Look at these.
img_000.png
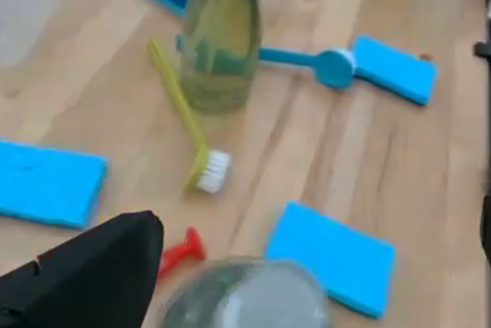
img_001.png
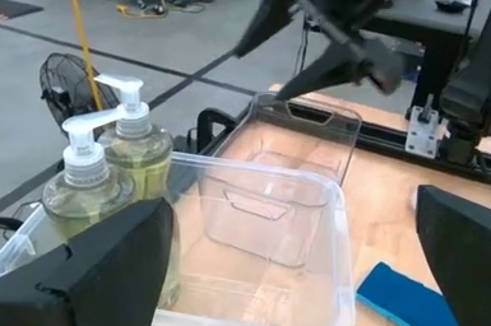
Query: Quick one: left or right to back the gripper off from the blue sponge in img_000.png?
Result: right
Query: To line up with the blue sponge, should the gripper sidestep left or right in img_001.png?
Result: right
